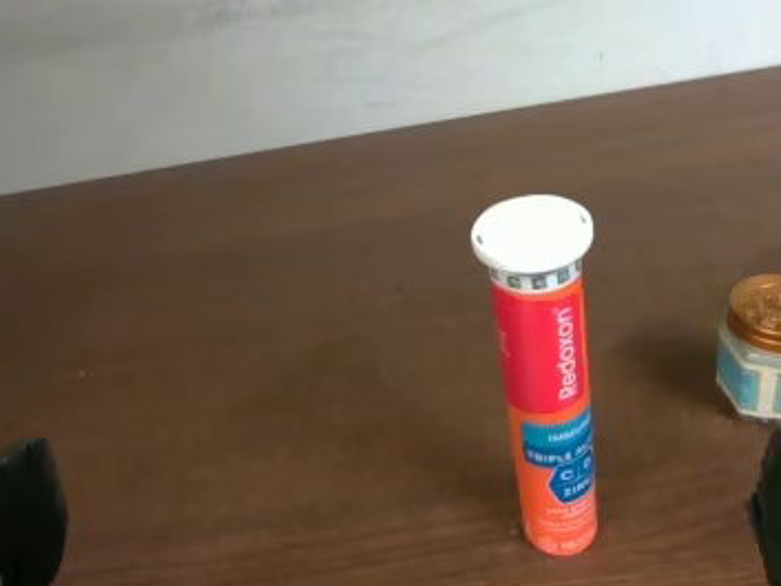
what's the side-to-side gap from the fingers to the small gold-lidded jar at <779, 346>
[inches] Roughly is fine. 5 in to the right
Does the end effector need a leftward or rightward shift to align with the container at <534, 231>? Right
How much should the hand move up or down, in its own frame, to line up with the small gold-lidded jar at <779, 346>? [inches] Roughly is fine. 4 in down
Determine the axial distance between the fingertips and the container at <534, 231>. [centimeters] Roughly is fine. Roughly 11 cm
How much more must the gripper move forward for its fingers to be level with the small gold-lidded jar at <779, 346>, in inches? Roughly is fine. Roughly 6 in
